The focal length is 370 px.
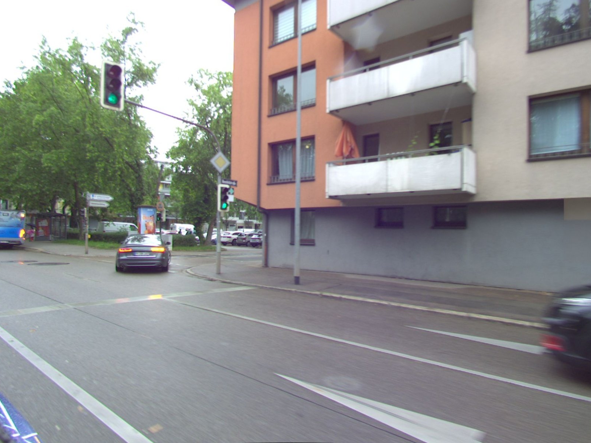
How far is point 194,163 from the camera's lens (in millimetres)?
29280

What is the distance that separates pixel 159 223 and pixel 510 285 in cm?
2112

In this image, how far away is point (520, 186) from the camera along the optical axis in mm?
9604

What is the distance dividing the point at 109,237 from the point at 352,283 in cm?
2875

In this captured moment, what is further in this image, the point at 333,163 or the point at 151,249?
the point at 151,249

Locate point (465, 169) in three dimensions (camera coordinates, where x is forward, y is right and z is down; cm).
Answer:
(950, 437, -131)

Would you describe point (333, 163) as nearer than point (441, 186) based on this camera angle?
No

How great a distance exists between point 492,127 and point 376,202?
3.82 meters

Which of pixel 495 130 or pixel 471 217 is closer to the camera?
pixel 495 130

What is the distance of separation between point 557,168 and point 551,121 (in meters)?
1.34

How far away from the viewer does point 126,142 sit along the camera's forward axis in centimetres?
2820

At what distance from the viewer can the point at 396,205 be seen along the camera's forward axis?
11954mm

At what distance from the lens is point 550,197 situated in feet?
30.2

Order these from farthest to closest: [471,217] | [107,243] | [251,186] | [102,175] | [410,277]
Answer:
1. [107,243]
2. [102,175]
3. [251,186]
4. [410,277]
5. [471,217]

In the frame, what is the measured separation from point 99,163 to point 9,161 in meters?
11.5

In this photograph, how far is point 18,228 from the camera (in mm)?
26721

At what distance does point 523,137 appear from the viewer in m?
9.59

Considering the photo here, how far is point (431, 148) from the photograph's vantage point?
32.9 ft

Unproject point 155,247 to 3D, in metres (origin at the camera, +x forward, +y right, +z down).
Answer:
(13.41, -5.10, 0.91)

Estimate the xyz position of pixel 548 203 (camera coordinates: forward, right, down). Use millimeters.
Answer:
(9547, 6516, -443)

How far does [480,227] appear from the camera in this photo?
10535mm

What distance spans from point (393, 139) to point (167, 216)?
1743cm

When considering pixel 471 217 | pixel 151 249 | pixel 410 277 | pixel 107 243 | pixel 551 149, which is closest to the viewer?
pixel 551 149
